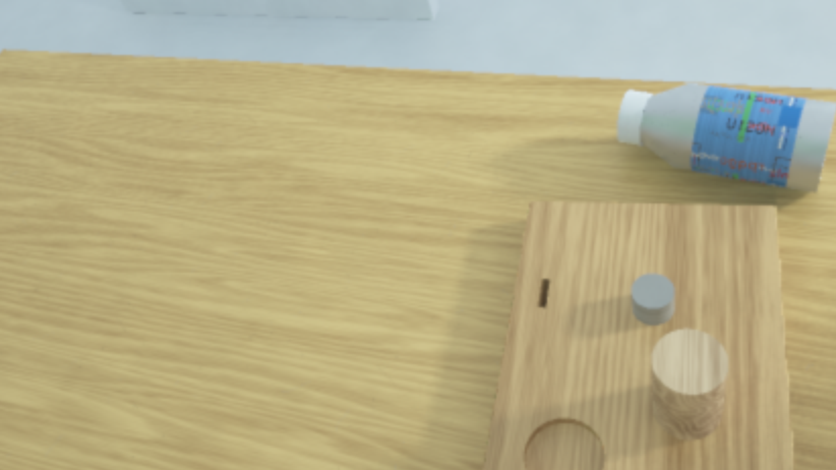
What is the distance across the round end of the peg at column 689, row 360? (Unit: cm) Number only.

3

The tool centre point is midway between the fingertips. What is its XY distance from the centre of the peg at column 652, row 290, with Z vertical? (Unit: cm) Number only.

19

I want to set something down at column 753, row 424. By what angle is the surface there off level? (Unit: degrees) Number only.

0

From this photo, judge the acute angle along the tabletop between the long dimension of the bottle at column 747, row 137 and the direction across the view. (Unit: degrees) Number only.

27

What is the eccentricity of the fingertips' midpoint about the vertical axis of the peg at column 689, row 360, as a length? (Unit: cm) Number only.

14

